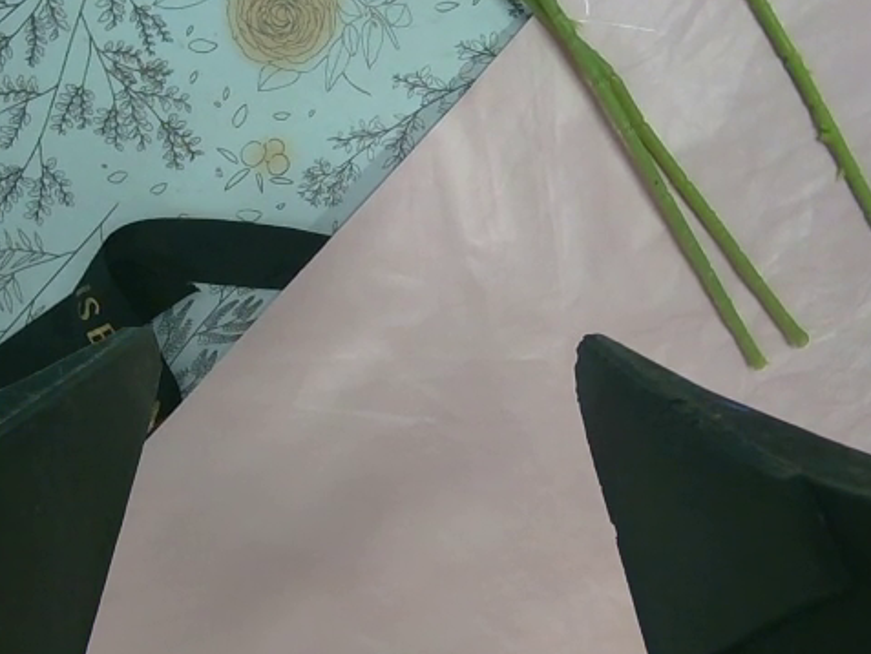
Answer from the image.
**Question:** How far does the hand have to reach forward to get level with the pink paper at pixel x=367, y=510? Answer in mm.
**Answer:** approximately 25 mm

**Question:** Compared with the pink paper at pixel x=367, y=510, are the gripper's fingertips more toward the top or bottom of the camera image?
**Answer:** top

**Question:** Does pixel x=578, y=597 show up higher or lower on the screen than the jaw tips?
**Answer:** lower

